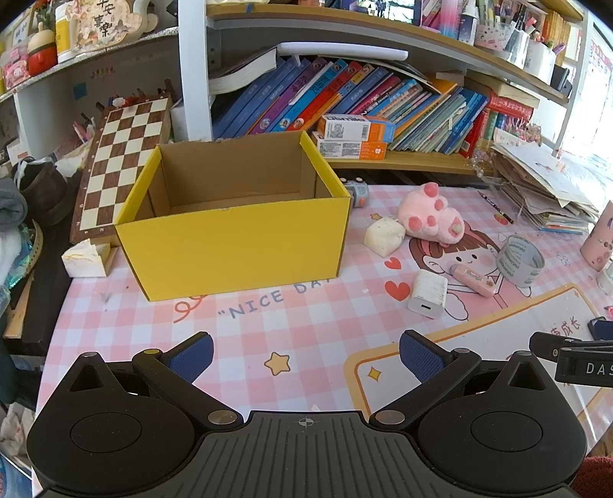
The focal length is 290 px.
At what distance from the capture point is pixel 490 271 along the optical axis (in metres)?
0.39

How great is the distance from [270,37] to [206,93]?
1.062 feet

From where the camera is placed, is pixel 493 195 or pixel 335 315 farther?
pixel 493 195

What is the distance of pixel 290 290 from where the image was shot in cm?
34.3

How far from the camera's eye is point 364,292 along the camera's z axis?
1.141ft

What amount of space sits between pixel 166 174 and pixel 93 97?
458mm

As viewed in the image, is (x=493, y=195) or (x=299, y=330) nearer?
(x=299, y=330)

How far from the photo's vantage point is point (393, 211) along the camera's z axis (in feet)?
1.59

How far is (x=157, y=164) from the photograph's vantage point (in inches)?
14.38

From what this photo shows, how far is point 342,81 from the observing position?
1.546ft

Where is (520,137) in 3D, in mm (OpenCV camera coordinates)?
(595, -354, 574)

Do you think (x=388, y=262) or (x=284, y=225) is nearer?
(x=284, y=225)

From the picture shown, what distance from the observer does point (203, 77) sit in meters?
0.34

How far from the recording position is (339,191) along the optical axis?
29.6cm

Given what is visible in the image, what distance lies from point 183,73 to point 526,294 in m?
0.63

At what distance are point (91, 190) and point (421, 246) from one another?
53.1 centimetres

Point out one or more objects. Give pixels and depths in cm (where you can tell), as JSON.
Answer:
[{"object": "small grey toy", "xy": [356, 192]}, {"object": "pink correction-tape stick", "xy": [473, 277], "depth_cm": 35.3}, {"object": "clear tape roll", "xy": [519, 256]}, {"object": "pink plush paw", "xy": [431, 215], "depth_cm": 38.5}, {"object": "open yellow cardboard box", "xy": [238, 245], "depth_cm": 28.6}, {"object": "white sponge cube", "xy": [384, 236], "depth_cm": 38.9}]

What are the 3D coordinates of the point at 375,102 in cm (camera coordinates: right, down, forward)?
(13.8, -33.0, 50.7)
